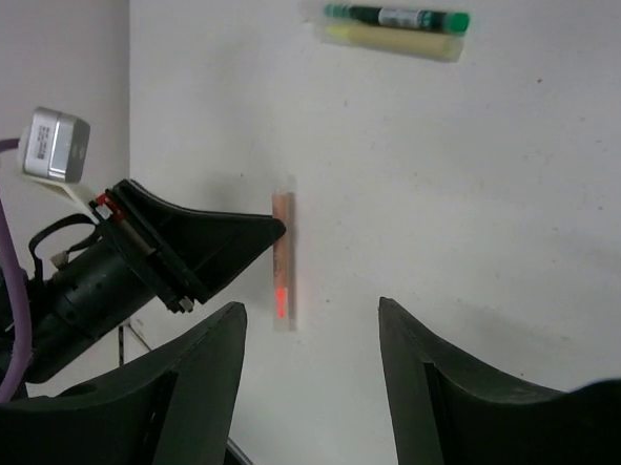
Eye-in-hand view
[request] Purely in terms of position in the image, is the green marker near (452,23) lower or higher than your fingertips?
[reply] Higher.
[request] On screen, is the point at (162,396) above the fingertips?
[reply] No.
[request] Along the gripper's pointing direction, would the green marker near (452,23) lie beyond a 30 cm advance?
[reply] No.
